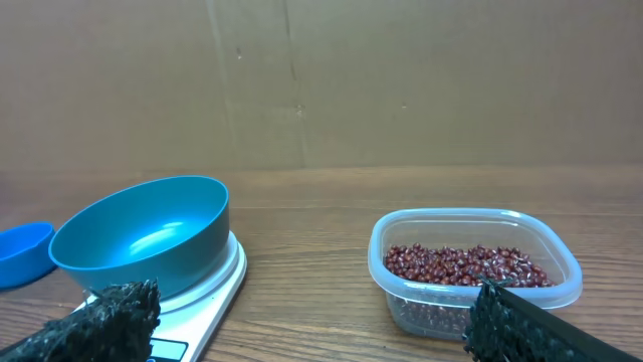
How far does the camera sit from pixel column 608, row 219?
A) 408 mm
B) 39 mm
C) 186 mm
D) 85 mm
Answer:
A) 408 mm
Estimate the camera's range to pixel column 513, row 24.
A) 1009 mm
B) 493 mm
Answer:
B) 493 mm
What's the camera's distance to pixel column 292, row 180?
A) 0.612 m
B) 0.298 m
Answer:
A) 0.612 m
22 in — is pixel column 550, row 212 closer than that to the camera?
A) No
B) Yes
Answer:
B) Yes
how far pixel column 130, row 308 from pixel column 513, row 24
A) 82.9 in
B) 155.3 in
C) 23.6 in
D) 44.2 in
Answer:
C) 23.6 in
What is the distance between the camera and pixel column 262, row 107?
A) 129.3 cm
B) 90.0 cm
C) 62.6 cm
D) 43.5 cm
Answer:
C) 62.6 cm
